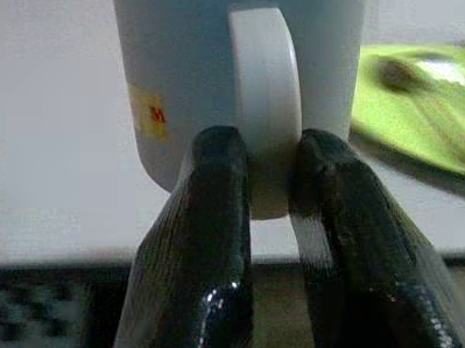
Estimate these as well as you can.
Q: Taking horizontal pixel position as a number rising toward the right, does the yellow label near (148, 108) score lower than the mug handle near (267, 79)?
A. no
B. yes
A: B
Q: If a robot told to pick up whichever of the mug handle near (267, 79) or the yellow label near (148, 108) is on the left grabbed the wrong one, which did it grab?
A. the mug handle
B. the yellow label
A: A
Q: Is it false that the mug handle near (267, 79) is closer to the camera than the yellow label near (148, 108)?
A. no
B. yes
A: A
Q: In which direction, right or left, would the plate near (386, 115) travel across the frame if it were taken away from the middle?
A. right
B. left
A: A
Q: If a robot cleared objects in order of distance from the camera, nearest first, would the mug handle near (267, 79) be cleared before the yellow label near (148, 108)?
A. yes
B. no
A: A
